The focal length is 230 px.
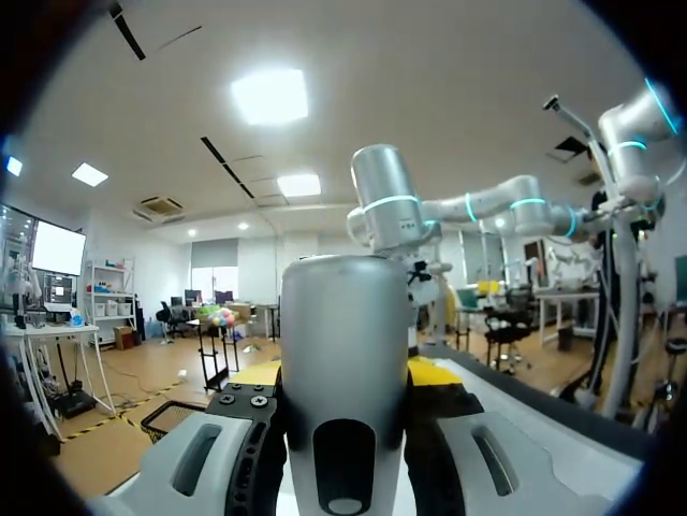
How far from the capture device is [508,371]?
1784 millimetres

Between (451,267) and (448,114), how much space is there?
1568 mm

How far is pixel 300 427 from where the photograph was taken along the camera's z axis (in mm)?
69

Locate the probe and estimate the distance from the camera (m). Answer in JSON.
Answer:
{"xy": [344, 382], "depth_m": 0.068}

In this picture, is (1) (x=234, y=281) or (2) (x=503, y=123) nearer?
(2) (x=503, y=123)

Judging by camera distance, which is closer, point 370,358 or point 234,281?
point 370,358

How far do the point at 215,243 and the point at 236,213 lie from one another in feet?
5.15

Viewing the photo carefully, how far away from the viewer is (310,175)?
3019mm

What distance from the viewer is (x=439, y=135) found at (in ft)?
7.08

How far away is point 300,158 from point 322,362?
2.92m

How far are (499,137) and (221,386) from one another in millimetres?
4210

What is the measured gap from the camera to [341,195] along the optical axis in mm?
3814

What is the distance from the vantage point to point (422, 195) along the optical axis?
384.4cm

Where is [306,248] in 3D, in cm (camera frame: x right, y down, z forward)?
(-94.0, -37.8, 499.6)

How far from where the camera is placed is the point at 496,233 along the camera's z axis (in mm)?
4382

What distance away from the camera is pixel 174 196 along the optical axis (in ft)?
9.18

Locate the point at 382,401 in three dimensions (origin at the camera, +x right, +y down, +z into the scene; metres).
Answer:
(0.012, 0.048, 0.069)

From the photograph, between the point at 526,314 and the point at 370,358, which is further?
the point at 526,314
